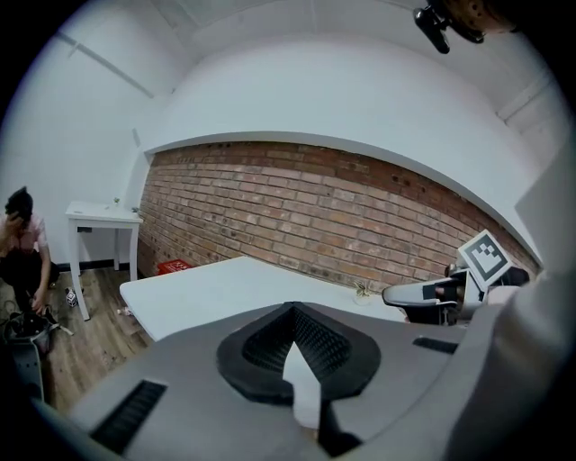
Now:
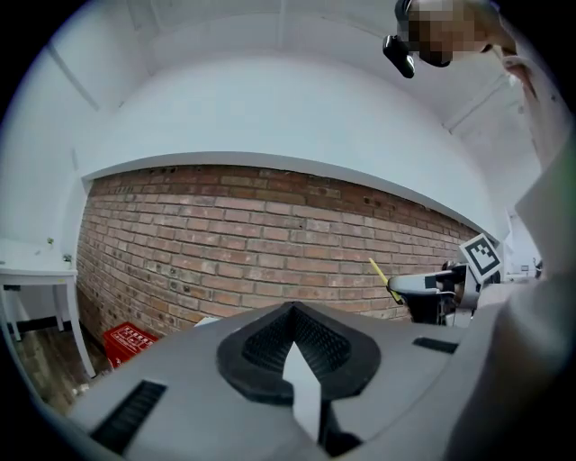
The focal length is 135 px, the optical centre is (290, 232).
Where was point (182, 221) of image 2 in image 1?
[235, 184]
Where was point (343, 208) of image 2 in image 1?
[370, 182]
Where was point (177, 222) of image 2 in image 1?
[231, 185]
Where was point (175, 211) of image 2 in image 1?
[230, 176]
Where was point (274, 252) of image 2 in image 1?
[304, 212]
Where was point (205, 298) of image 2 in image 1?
[246, 242]
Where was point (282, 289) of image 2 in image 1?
[305, 242]
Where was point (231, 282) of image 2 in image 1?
[267, 231]
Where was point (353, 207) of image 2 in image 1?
[380, 183]
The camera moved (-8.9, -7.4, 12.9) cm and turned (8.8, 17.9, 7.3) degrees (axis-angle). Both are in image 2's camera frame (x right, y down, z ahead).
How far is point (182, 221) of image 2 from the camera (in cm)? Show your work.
Same point in image 1: (235, 184)
Lens distortion: too large to triangulate
Depth ≈ 54.5 cm
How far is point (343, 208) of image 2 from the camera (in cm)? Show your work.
Same point in image 1: (370, 182)
Lens distortion: too large to triangulate
Depth ≈ 62.9 cm
